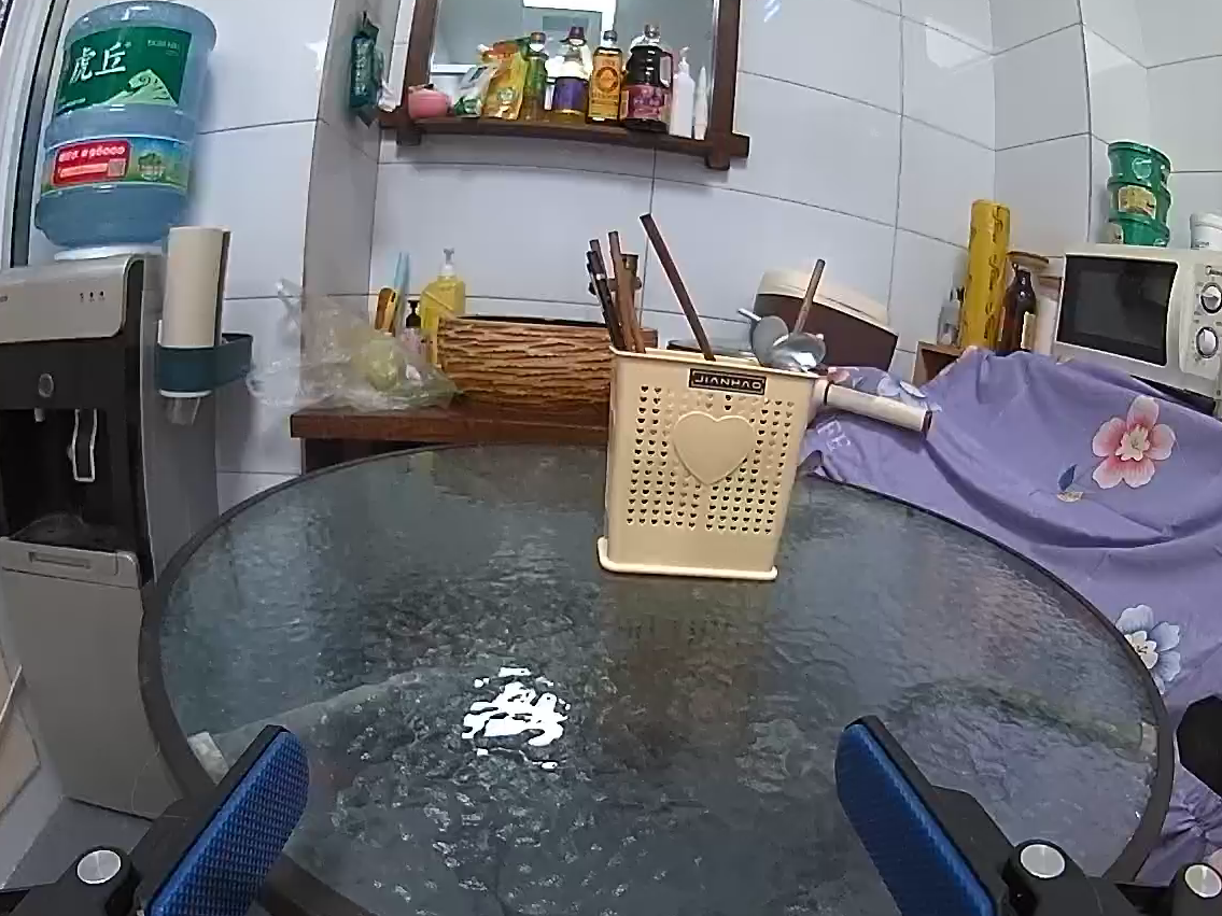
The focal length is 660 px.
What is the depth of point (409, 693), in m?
0.314
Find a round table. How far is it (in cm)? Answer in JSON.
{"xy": [318, 588], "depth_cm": 41.1}
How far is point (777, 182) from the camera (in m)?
1.277
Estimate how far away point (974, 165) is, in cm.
124.7
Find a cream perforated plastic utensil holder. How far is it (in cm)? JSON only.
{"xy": [700, 485], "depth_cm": 45.4}
